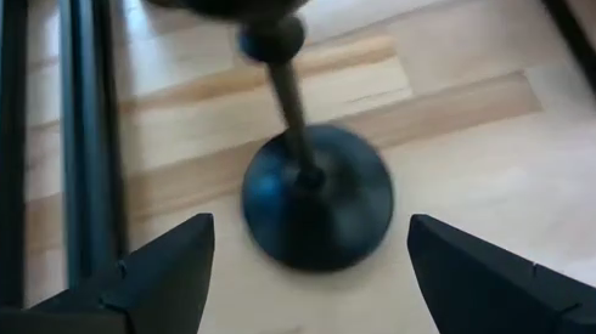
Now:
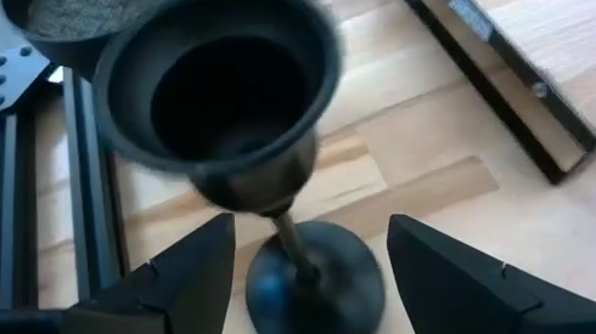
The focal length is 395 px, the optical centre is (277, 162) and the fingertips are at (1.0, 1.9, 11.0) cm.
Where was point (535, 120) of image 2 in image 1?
out of view
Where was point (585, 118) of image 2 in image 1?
out of view
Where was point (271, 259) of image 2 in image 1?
[272, 159]
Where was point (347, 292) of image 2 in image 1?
[351, 200]
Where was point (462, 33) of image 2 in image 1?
out of view
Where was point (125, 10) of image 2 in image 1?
out of view
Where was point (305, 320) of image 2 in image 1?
[303, 224]
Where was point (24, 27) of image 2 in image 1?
out of view
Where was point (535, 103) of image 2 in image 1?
out of view
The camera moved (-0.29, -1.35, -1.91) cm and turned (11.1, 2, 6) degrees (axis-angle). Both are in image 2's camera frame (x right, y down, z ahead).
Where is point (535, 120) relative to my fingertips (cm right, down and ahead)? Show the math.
In image 1: out of view, so can't triangulate
Estimated depth ≈ 18.6 cm
Right of the camera ≈ 12.3 cm
Down from the camera ≈ -2.0 cm
From the fingertips = (right, down, depth) - fingertips = (12.3, -2.0, 18.6) - (1.0, 1.9, 11.0) = (11.3, -3.9, 7.6) cm
Between the fingers? no
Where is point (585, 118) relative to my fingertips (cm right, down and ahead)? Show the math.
In image 1: out of view, so can't triangulate
Estimated depth ≈ 14.9 cm
Right of the camera ≈ 11.8 cm
Down from the camera ≈ -1.7 cm
From the fingertips = (right, down, depth) - fingertips = (11.8, -1.7, 14.9) - (1.0, 1.9, 11.0) = (10.8, -3.6, 3.9) cm
Between the fingers? no
